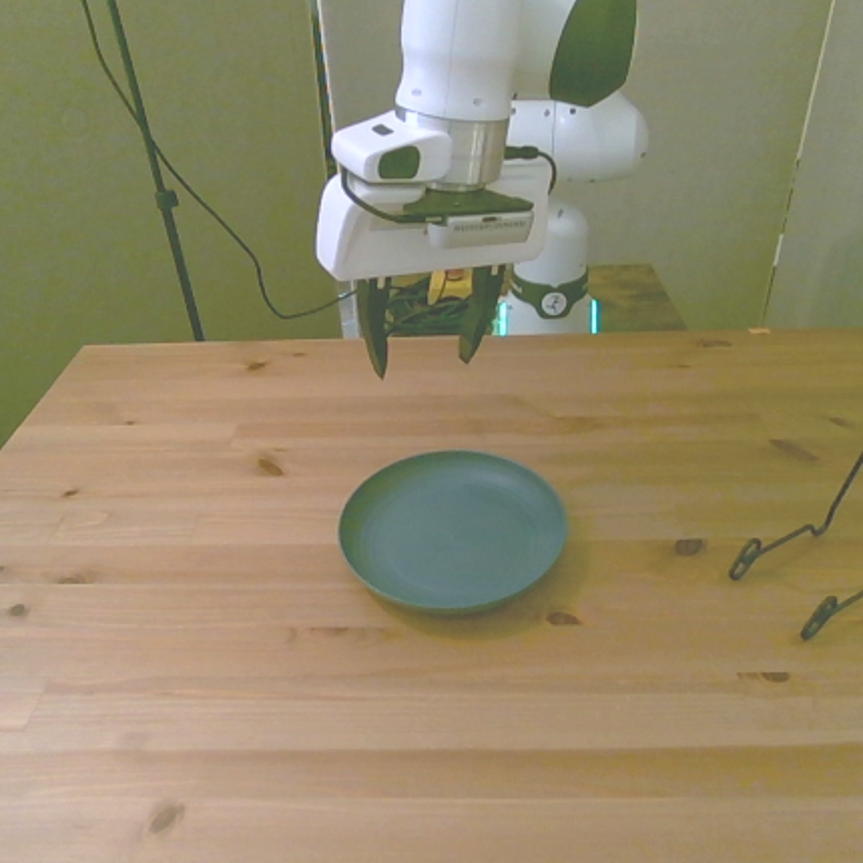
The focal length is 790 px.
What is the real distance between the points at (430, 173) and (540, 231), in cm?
13.7
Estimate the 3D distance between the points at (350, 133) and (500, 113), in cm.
11.1
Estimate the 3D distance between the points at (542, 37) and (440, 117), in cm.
11.2
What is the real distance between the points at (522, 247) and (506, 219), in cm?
3.3
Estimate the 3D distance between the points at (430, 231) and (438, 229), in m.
0.007
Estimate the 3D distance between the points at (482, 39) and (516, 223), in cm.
16.1
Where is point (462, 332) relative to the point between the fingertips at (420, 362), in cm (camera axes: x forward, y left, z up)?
0.7, -3.8, 2.7
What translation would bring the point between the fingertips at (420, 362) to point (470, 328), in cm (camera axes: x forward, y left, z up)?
-0.7, -4.4, 3.0
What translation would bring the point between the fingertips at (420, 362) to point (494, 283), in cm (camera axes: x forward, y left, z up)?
-2.0, -6.5, 6.7
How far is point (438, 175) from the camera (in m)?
0.573
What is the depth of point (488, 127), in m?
0.567
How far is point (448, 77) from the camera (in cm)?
54.5
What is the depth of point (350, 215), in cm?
57.3
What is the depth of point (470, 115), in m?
0.556
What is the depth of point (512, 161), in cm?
63.9
